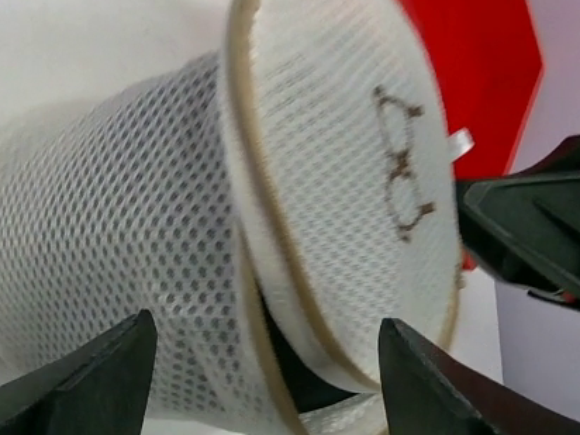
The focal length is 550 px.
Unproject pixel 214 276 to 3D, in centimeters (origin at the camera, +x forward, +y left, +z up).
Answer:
(14.9, 2.0, -1.6)

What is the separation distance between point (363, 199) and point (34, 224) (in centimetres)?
11.5

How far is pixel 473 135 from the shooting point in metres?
0.68

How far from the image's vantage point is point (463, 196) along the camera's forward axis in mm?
254

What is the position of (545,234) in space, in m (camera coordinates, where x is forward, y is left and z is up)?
(0.260, -0.121, -0.008)

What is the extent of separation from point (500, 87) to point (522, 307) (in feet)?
1.01

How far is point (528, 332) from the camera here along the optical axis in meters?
0.78

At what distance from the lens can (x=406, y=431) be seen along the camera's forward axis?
0.12 metres

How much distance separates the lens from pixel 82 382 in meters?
0.10

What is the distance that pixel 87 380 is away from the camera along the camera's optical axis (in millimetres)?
99

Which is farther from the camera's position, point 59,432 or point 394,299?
point 394,299

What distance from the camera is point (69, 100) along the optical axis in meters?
0.29

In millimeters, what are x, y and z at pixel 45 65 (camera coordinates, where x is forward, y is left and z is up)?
(280, 122, 76)

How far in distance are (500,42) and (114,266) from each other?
73.3 cm

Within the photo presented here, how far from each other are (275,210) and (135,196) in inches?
1.90

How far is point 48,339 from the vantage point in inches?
7.99

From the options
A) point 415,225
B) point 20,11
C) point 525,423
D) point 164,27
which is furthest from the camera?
point 164,27

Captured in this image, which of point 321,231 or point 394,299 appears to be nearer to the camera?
point 321,231

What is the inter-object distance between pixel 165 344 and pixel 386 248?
0.258 ft

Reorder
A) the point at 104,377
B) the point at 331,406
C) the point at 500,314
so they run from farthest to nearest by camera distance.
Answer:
the point at 500,314 → the point at 331,406 → the point at 104,377

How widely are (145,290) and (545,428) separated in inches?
4.67

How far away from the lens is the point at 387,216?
0.622ft

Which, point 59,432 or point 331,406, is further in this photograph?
point 331,406
